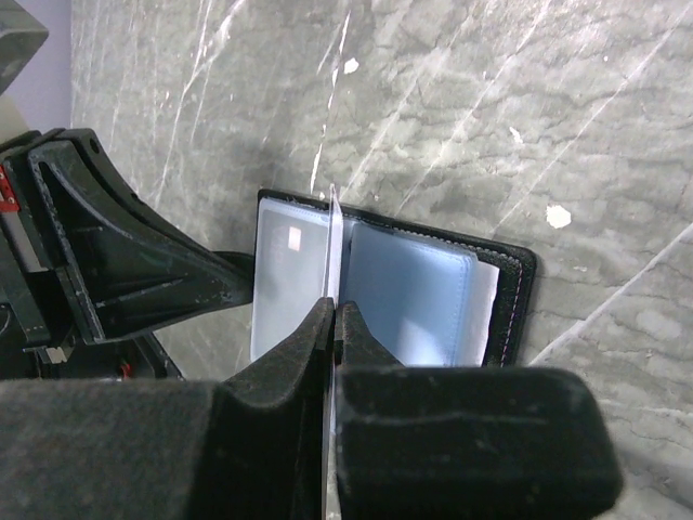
Input: Between the point at x=666, y=486 and the point at x=199, y=311, which is at greater depth?
Output: The point at x=199, y=311
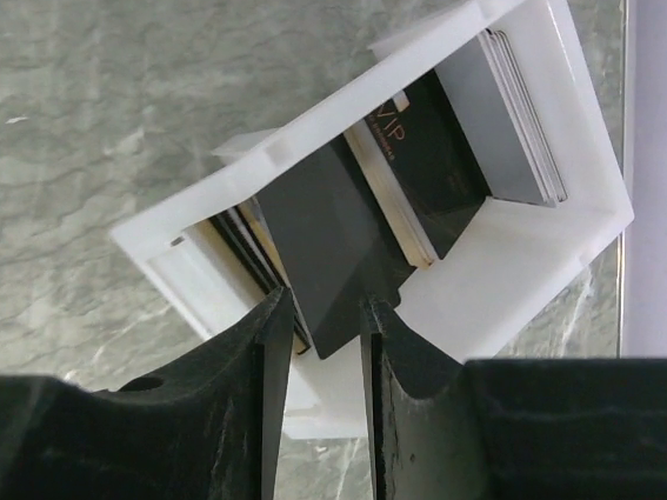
Input: Between the point at x=402, y=13 and the point at x=284, y=340, which is at greater depth?
Output: The point at x=402, y=13
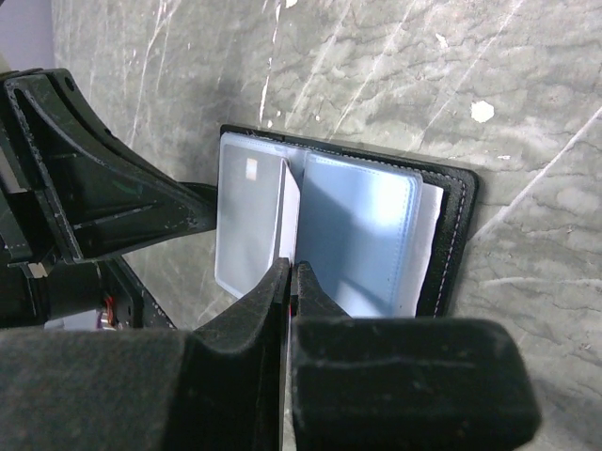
Input: Between the point at x=166, y=161 and the point at x=345, y=46, which is at greater depth?
Output: The point at x=166, y=161
